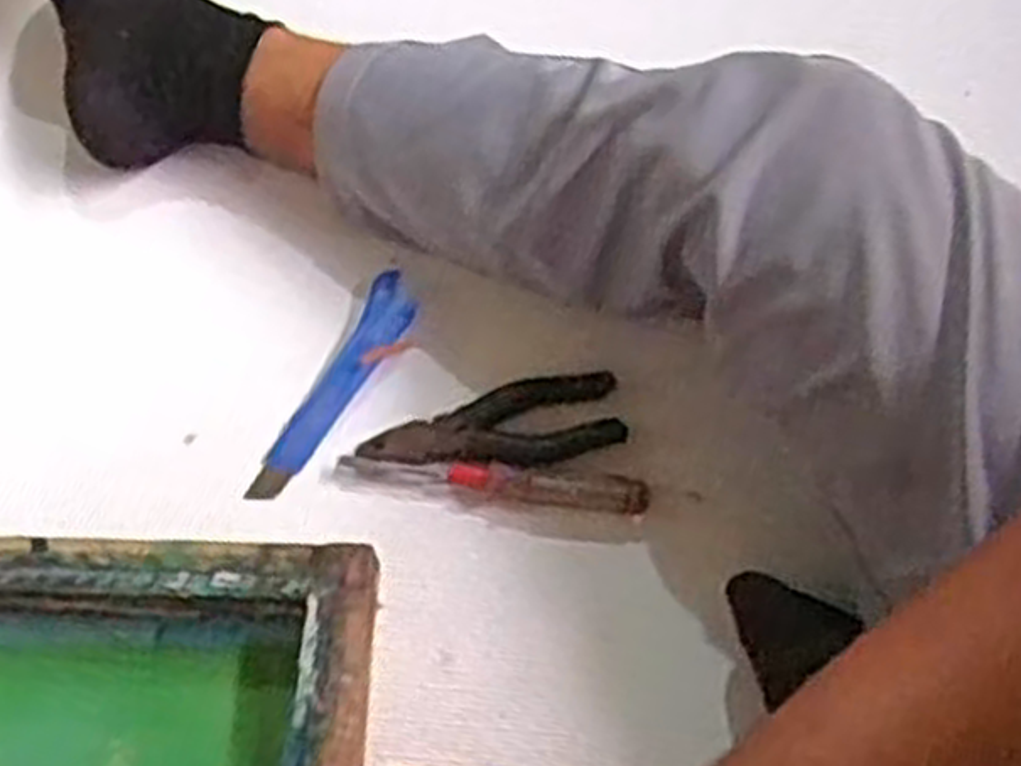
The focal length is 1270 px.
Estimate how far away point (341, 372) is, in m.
0.743
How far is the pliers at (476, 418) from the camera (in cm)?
72.1
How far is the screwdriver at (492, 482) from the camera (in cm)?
69.8
